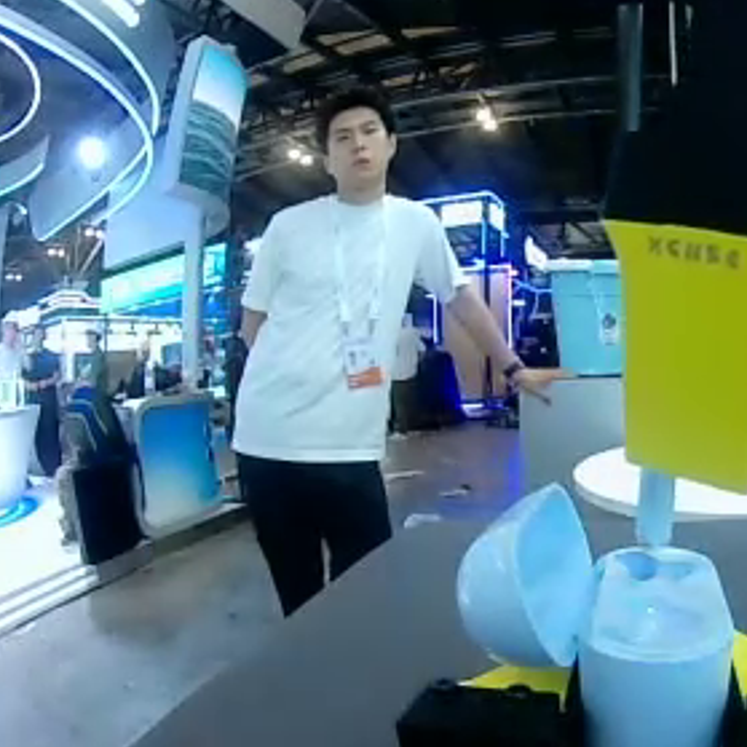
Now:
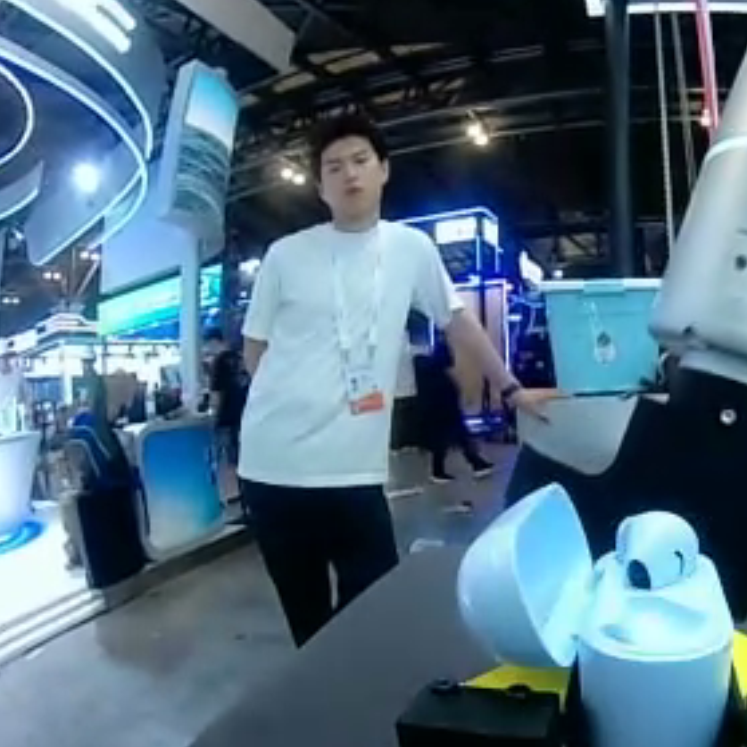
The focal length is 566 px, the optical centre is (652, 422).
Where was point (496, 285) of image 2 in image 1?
[501, 269]
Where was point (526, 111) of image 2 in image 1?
[535, 97]
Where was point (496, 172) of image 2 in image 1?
[504, 157]
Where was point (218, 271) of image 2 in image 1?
[222, 250]
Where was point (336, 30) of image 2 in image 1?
[347, 12]
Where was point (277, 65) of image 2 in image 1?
[287, 44]
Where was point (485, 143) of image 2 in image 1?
[494, 128]
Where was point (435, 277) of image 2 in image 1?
[439, 253]
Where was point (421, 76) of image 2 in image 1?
[432, 59]
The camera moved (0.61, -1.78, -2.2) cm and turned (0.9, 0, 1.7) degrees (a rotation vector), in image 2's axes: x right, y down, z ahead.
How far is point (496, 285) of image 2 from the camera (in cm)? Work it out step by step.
Same point in image 1: (501, 269)
Lens distortion: too large to triangulate
Depth ≈ 528.3 cm
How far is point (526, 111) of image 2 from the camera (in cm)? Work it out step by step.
Same point in image 1: (535, 97)
Lens distortion: too large to triangulate
Depth ≈ 536.8 cm
